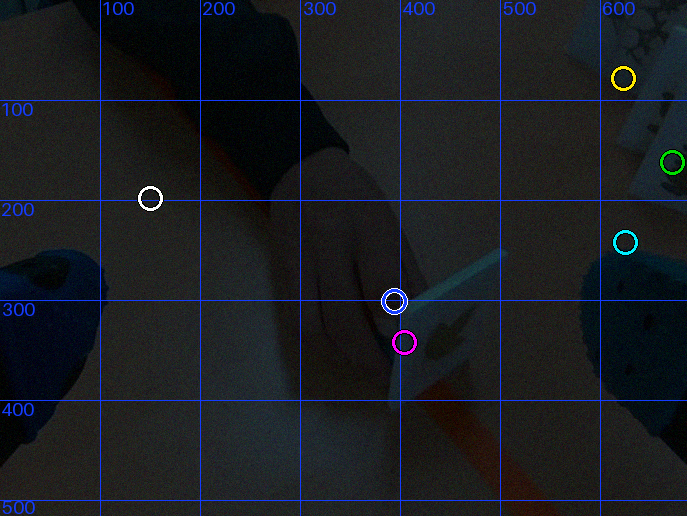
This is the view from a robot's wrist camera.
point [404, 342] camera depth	28 cm
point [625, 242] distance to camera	41 cm
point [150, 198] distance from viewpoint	41 cm
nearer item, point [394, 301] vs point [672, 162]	point [394, 301]
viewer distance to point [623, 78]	51 cm
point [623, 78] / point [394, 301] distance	33 cm
